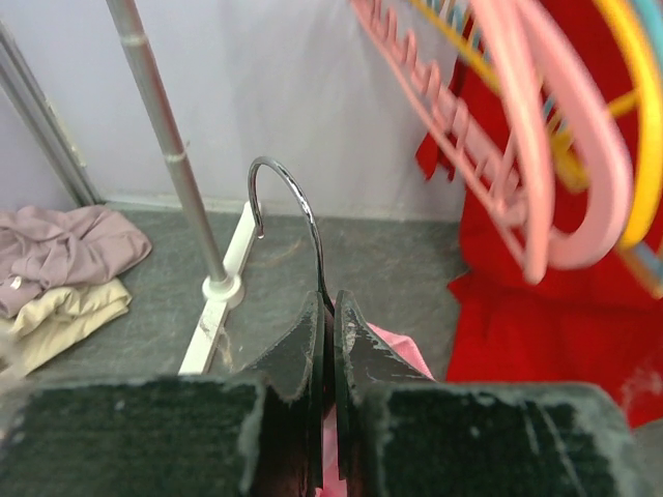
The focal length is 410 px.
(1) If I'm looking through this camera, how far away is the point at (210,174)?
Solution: It's 0.694 metres away.
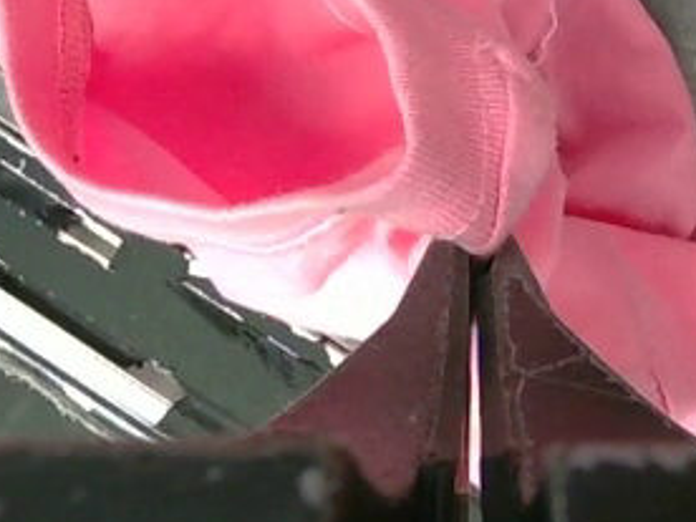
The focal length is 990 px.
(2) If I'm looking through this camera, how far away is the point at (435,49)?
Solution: It's 0.136 metres away.
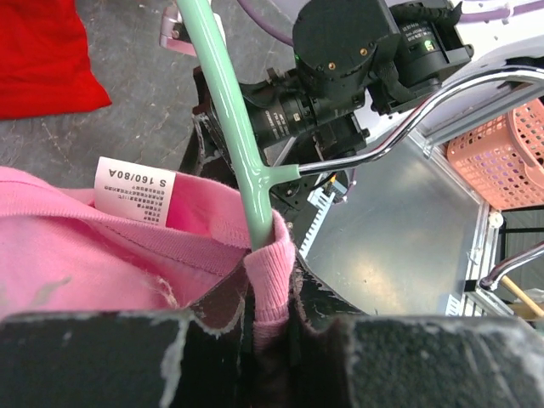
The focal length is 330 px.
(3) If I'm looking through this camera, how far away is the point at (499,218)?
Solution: It's 0.873 metres away.
